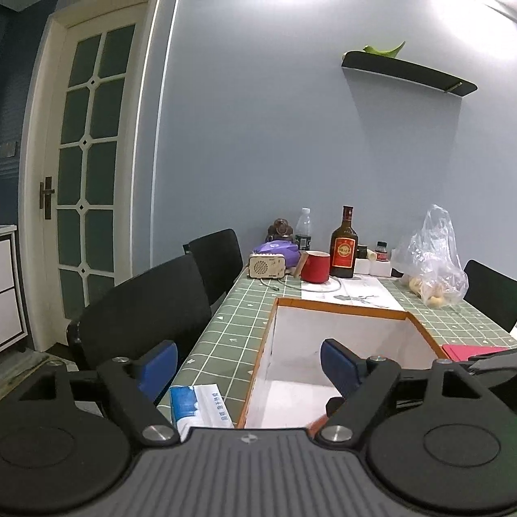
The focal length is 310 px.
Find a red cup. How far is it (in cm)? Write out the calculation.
Pixel: (318, 264)
Opposite edges: (303, 265), (329, 268)
Size in pixels = √((329 − 303)² + (268 − 265)²) = 26 px
Actual size ≈ 8.4 cm
Depth = focal length × actual size / size in pixels = 310 × 8.4 / 26 = 100.2 cm
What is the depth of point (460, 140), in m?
1.026
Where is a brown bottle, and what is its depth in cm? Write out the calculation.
Pixel: (343, 240)
Opposite edges: (330, 240), (357, 243)
Size in pixels = √((357 − 330)² + (243 − 240)²) = 27 px
Actual size ≈ 9.6 cm
Depth = focal length × actual size / size in pixels = 310 × 9.6 / 27 = 110.2 cm
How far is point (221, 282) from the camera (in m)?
0.886
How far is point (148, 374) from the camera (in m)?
0.111
